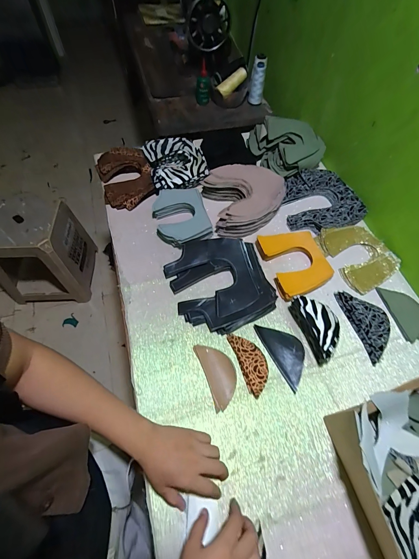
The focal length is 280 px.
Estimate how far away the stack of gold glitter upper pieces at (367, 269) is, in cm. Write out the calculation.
Edge pixels: (324, 229), (371, 290)
Real size ≈ 17.4 cm
Size in pixels = √((371 - 324)² + (290 - 229)²) = 77 px
Distance from the camera = focal length × real size / size in pixels = 280 × 17.4 / 77 = 63.3 cm
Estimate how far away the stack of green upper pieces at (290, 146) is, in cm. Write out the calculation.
Edge pixels: (246, 145), (325, 145)
Real size ≈ 21.4 cm
Size in pixels = 325 - 246 = 79 px
Distance from the camera = focal length × real size / size in pixels = 280 × 21.4 / 79 = 75.8 cm
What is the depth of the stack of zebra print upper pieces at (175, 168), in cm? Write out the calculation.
Edge pixels: (168, 137), (186, 188)
Real size ≈ 14.2 cm
Size in pixels = √((186 - 168)² + (188 - 137)²) = 54 px
Distance from the camera = focal length × real size / size in pixels = 280 × 14.2 / 54 = 73.6 cm
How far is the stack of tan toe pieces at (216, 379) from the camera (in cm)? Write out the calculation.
Edge pixels: (198, 345), (223, 411)
Real size ≈ 12.8 cm
Size in pixels = √((223 - 198)² + (411 - 345)²) = 71 px
Distance from the camera = focal length × real size / size in pixels = 280 × 12.8 / 71 = 50.5 cm
